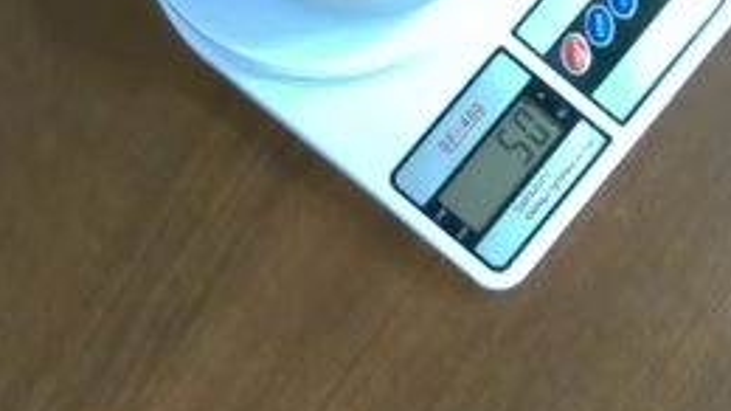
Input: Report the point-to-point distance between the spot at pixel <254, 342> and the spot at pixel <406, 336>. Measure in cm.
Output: 5.9
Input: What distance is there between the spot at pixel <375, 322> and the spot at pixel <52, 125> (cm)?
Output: 15.5
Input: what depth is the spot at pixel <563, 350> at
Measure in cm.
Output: 34.1
